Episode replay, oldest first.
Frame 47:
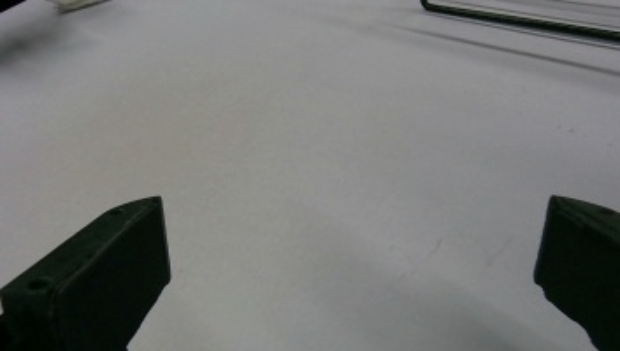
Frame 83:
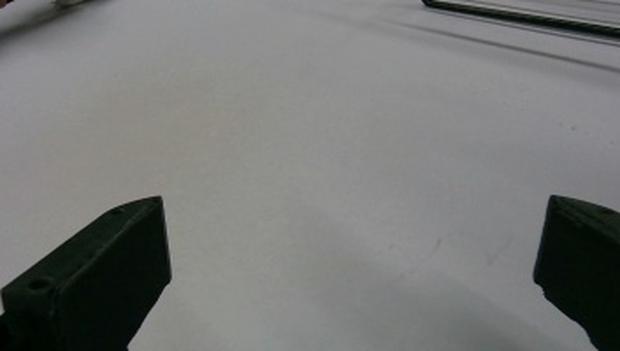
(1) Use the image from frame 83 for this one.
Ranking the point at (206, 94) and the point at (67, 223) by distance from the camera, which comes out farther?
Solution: The point at (206, 94)
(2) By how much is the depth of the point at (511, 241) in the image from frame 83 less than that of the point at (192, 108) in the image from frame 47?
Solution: 11.0 centimeters
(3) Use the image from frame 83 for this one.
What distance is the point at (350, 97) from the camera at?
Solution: 21.2 centimeters
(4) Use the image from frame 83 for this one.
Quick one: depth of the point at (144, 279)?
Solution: 8.1 centimeters
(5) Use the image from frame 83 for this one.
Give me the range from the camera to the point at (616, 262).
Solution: 6.8 centimeters
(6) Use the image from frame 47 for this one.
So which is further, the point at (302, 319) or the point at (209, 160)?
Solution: The point at (209, 160)
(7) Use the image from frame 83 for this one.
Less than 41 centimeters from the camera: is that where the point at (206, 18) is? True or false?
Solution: True
